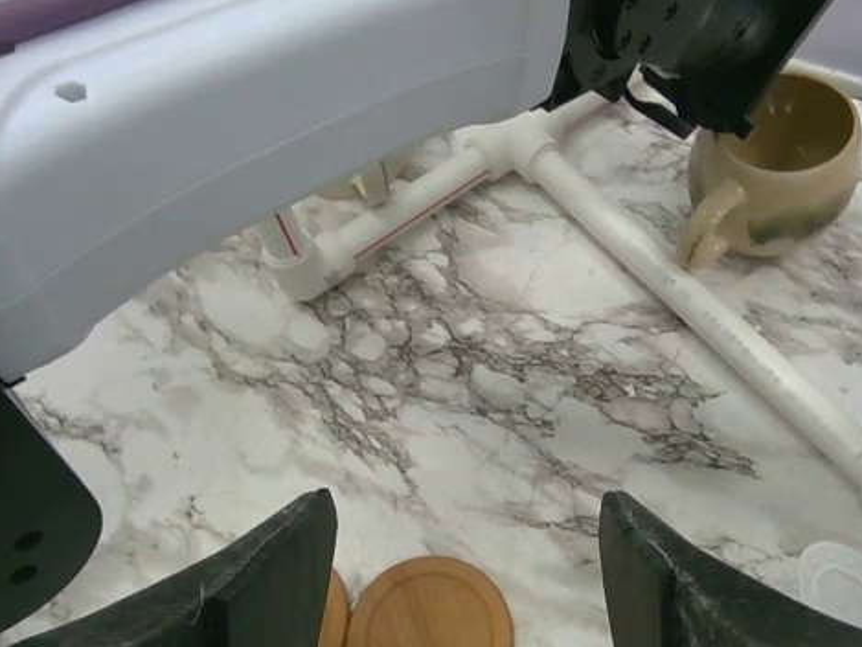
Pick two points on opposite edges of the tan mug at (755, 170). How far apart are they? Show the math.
Actual span ≈ 9.8 cm
Edges: (690, 170), (859, 170)
Apparent span = 859 − 690 = 169 px
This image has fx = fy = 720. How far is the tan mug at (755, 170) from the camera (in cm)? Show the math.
Distance from the camera = focal length × actual span ÷ apparent span = 720 × 9.8 ÷ 169 = 41.8 cm
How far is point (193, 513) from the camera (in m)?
0.435
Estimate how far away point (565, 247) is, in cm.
50.3
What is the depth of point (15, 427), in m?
0.157
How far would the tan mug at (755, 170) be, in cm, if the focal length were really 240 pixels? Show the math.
Distance from the camera = focal length × actual span ÷ apparent span = 240 × 9.8 ÷ 169 = 13.9 cm
